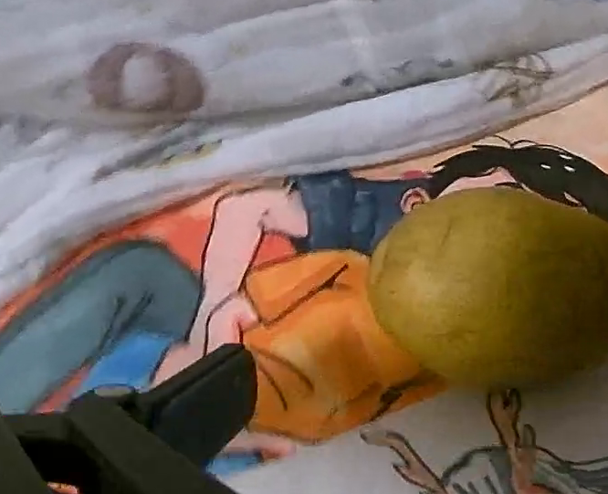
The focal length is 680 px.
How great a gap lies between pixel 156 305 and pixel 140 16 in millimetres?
91

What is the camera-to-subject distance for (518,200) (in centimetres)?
16.6

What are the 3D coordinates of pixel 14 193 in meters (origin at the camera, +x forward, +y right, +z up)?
(0.232, -0.107, 0.017)

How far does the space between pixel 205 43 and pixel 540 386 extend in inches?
5.86

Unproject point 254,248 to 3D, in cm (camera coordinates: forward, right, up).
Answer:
(22.7, -1.7, -0.1)

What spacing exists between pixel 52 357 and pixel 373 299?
109 millimetres

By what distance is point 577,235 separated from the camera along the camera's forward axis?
160 millimetres

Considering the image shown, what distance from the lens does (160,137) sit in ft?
0.759

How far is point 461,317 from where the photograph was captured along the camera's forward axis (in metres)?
0.156

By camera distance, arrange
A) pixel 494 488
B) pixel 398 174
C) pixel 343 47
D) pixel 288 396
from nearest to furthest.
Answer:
pixel 494 488 → pixel 288 396 → pixel 343 47 → pixel 398 174

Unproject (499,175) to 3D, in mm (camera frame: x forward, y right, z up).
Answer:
(240, 72, 26)

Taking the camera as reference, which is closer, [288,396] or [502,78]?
[288,396]

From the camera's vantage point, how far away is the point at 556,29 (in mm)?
243

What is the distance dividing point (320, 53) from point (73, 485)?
17.1cm

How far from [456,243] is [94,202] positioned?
132 mm

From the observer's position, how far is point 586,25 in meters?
0.247

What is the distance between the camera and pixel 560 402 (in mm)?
173

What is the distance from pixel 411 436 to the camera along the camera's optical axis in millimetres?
177

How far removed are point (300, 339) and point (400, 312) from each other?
0.050m

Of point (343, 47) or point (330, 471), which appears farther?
point (343, 47)

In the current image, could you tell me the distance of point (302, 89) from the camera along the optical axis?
0.232 m

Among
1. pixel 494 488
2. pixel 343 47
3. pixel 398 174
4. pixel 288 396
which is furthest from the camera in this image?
pixel 398 174

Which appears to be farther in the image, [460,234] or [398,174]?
[398,174]
